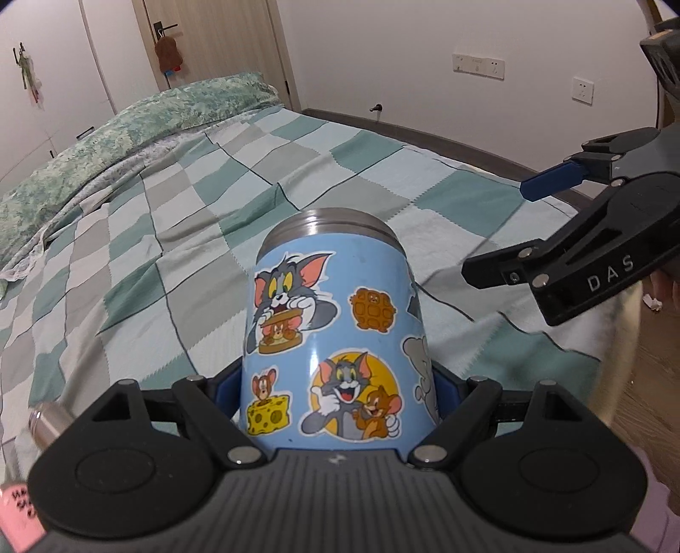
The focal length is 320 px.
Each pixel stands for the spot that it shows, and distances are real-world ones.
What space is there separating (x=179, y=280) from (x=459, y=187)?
0.370 m

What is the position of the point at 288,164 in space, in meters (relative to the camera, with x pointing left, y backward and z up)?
(0.086, -0.494, 0.196)

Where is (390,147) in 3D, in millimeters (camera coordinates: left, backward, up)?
(-80, -468, 216)

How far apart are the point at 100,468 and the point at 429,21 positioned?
1.646 meters

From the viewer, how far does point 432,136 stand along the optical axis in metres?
1.508

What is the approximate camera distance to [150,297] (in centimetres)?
35.0

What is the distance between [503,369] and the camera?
21.4 cm

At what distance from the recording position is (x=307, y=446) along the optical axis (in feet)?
0.272

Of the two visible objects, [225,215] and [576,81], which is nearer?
[225,215]

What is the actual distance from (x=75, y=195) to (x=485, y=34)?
1.541m

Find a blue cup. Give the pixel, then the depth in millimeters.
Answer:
(336, 340), 100 millimeters

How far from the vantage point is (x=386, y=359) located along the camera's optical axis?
3.92 inches

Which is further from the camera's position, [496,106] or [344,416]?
[496,106]

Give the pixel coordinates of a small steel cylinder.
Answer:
(45,423)

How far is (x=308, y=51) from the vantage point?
1721mm

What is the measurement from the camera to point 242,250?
0.374 metres

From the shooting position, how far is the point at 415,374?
0.336 ft

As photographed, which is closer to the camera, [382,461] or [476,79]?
[382,461]

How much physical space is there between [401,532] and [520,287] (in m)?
0.272
